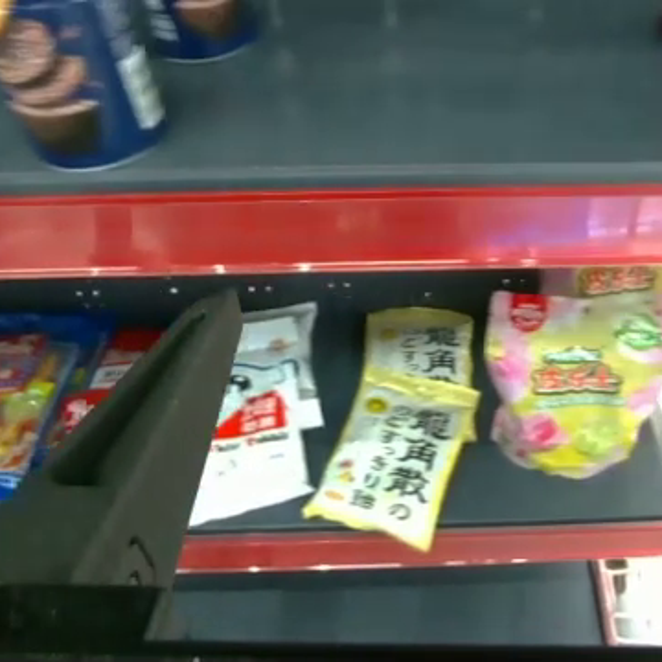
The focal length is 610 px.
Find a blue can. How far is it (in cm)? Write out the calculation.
Position in the image: (201, 28)
Edge pixels: (151, 31), (258, 31)
Span in pixels = 258 - 151 = 107 px
Real span ≈ 6.3 cm
Depth = focal length · real span / span in pixels = 610 · 6.3 / 107 = 35.9 cm
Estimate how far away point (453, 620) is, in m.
0.902
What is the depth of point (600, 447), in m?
0.608
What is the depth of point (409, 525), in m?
0.581
